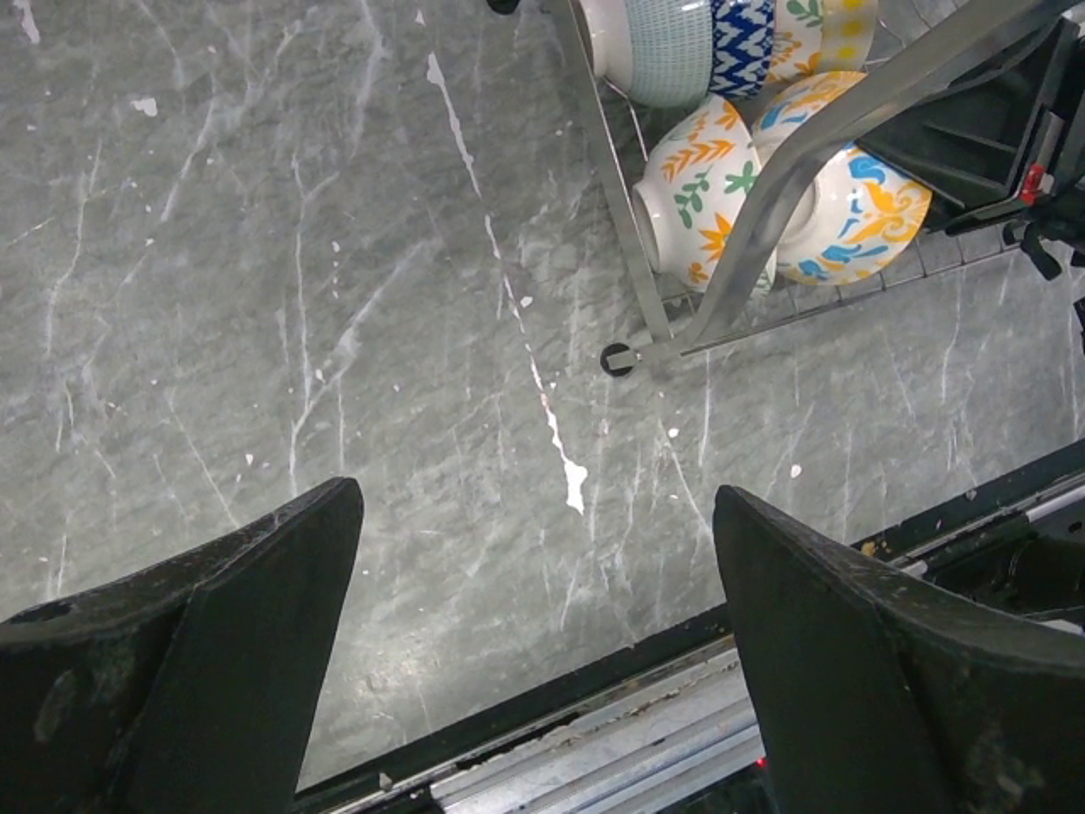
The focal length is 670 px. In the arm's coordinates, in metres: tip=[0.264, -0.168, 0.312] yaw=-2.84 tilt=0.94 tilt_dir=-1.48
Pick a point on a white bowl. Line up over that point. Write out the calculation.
White bowl: pixel (702, 170)
Going straight down, the gripper lands at: (423, 455)
Offset right in the image ≈ 0.131 m
Offset up in the image ≈ 0.153 m
Image right, in the arm's axes = (cos(yaw), sin(yaw)) = (cos(-2.84), sin(-2.84)) = (-0.955, -0.297)
Image up, in the arm's axes = (-sin(yaw), cos(yaw)) = (0.297, -0.955)
Move = offset right * image right + offset up * image up = 0.131 * (-0.955, -0.297) + 0.153 * (0.297, -0.955) = (-0.080, -0.185) m
New position = tip + move = (0.264, -0.168) + (-0.080, -0.185) = (0.184, -0.353) m
Length of the move = sqrt((-0.080)^2 + (-0.185)^2) = 0.202 m
Lined up to begin with (within 0.02 m)? 0.202 >= 0.02, so no
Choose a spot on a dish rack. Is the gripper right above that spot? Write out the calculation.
Dish rack: pixel (921, 51)
Going straight down, the gripper lands at: (423, 455)
Offset right in the image ≈ 0.096 m
Offset up in the image ≈ 0.111 m
Image right, in the arm's axes = (cos(yaw), sin(yaw)) = (cos(-2.84), sin(-2.84)) = (-0.955, -0.297)
Image up, in the arm's axes = (-sin(yaw), cos(yaw)) = (0.297, -0.955)
Move = offset right * image right + offset up * image up = 0.096 * (-0.955, -0.297) + 0.111 * (0.297, -0.955) = (-0.059, -0.135) m
New position = tip + move = (0.264, -0.168) + (-0.059, -0.135) = (0.205, -0.303) m
Length of the move = sqrt((-0.059)^2 + (-0.135)^2) = 0.147 m
Lined up (within 0.02 m)? 0.147 >= 0.02, so no
